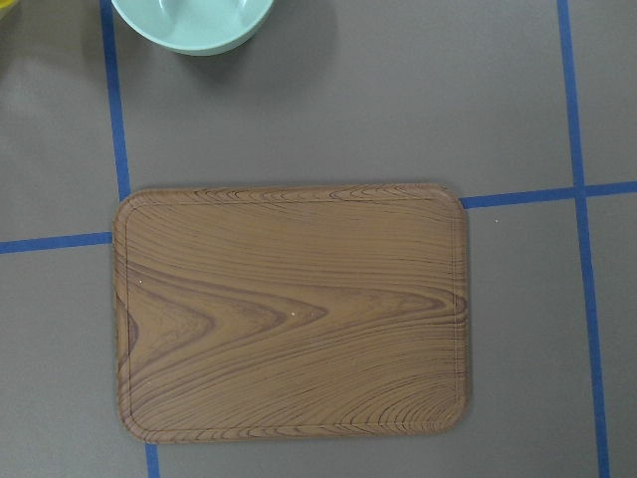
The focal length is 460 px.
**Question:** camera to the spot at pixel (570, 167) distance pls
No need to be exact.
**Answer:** 16 in.

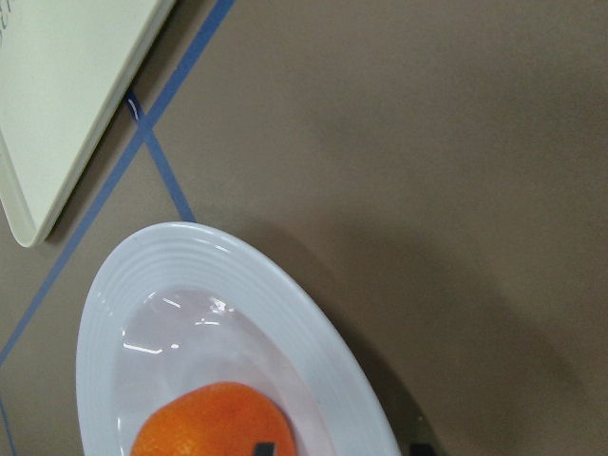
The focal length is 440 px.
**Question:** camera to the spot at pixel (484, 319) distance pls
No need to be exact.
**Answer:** 6 in.

